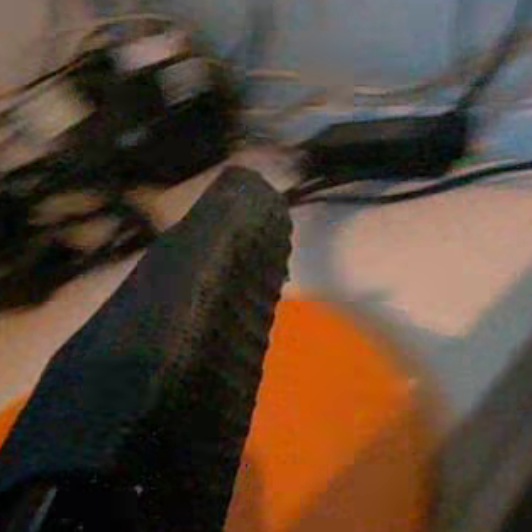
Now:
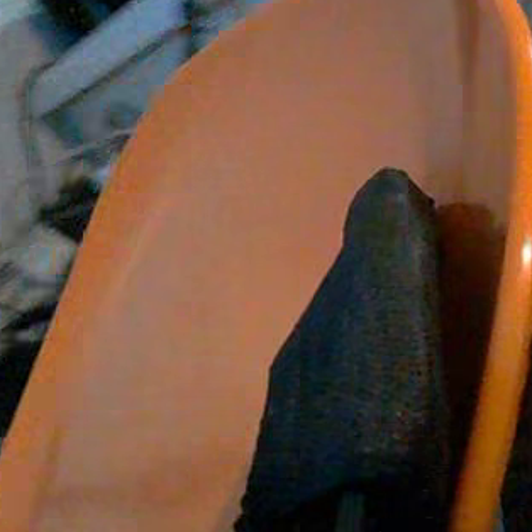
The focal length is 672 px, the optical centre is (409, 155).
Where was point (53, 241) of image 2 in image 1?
[61, 101]
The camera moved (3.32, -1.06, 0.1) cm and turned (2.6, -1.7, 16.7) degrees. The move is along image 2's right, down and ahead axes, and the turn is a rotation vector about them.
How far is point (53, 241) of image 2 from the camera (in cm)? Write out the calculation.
Same point in image 1: (61, 101)
Lens distortion: small
With the camera's turn undone = (61, 101) rotated by (-2.6, 1.7, -16.7) degrees = (89, 230)
Shift in x = 89 - 53 = 36 px
Pixels from centre = 89 - 409 = -320 px
Depth = (focal length · move right - pixels from centre · move ahead) / shift = (672 · 3.32 - (-320) · 0.1) / 36 = (2231.04 - (-32)) / 36 = 2263.04 / 36 = 62.9 cm
